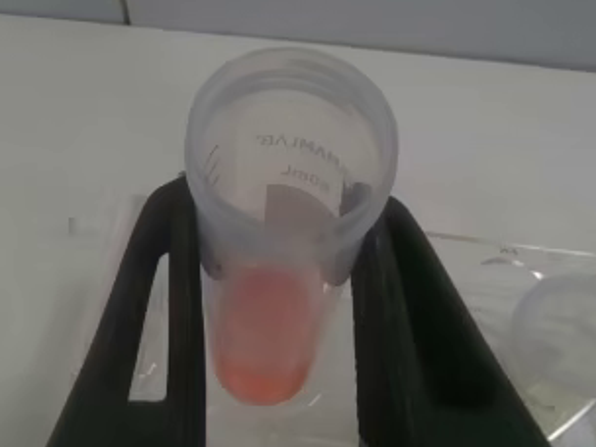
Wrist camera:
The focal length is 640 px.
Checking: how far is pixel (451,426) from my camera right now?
About 3.2 inches.
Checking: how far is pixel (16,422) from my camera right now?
About 10.3 inches.
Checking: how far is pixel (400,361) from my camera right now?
About 3.5 inches.
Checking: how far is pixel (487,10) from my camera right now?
About 14.8 inches.
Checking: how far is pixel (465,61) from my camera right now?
About 15.8 inches.
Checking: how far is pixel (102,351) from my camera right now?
About 3.4 inches.
